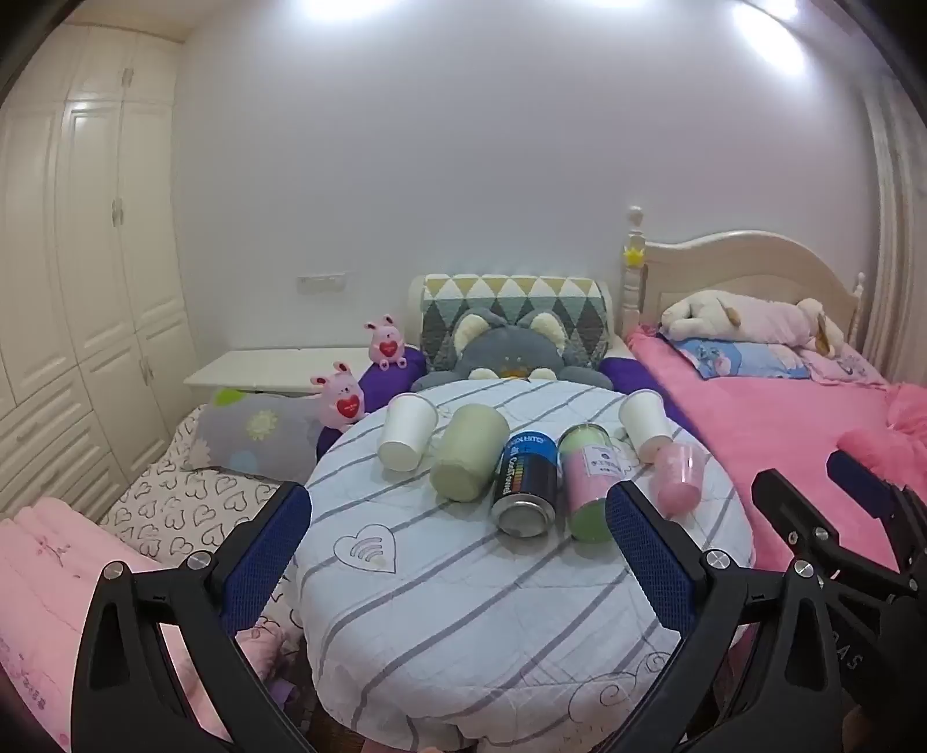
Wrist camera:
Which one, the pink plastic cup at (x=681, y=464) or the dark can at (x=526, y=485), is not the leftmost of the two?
the pink plastic cup
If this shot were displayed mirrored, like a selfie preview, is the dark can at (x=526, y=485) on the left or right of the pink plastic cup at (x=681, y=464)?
right
